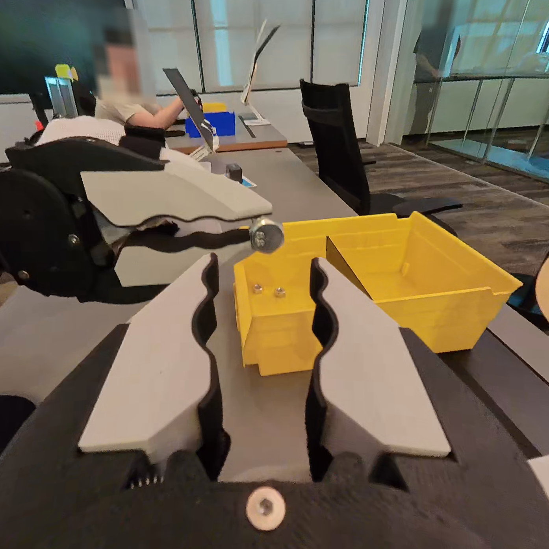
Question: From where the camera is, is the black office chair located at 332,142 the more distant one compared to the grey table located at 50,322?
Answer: yes

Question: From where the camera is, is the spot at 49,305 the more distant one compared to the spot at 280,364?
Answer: yes

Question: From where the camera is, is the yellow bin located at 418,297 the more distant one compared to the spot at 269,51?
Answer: no

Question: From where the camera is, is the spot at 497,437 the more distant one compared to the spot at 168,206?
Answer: no

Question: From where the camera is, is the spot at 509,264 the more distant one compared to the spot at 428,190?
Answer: no

